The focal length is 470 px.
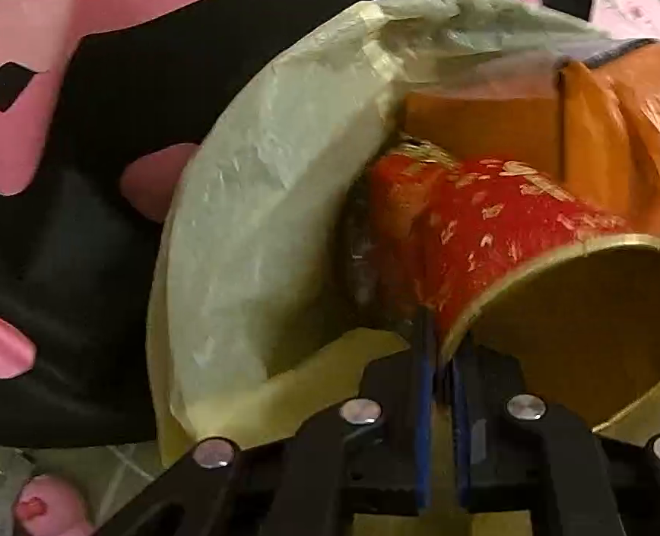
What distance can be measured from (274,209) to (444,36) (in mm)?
82

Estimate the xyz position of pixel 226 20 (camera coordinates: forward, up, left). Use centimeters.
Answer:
(17.6, 10.2, 4.9)

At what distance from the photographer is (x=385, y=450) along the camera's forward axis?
0.246ft

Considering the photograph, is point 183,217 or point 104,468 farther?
point 104,468

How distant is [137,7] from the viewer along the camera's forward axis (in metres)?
0.149

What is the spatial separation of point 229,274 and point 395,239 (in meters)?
0.053

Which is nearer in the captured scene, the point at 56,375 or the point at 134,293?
the point at 56,375

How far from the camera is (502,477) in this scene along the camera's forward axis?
66mm

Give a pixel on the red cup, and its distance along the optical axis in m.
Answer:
(518,239), 0.106 m

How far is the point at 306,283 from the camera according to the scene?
5.88 inches

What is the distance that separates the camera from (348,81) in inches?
5.57

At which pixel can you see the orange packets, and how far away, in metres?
[624, 133], 0.122 metres

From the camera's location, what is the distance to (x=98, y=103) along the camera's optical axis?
17.5 centimetres

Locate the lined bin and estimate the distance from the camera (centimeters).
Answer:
[259, 209], 13.2 centimeters

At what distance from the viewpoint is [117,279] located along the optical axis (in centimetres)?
20.9

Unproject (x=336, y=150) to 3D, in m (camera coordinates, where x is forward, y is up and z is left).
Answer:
(0.149, 0.038, -0.002)

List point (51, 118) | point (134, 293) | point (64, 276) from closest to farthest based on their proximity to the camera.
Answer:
point (51, 118)
point (64, 276)
point (134, 293)

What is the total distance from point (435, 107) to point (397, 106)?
1.4cm

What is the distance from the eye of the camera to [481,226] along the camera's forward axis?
117 millimetres

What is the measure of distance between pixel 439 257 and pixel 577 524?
0.083m
